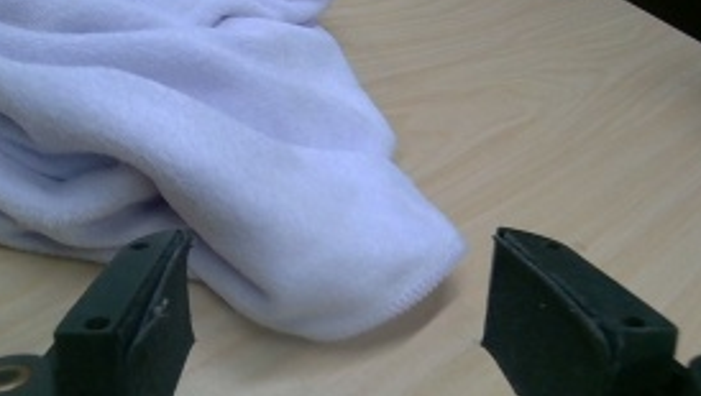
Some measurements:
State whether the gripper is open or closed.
It is open.

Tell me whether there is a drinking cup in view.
No, there is no drinking cup in view.

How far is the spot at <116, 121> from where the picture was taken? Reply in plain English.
That's 16.6cm.

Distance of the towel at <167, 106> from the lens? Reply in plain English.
17.8cm from the camera.

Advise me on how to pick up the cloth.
Pinch the corner lying between the jaws and lift it slowly so the folds can come loose.

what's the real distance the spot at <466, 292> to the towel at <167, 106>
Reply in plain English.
Looks like 14.3cm.

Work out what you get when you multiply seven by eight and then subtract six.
Fifty.

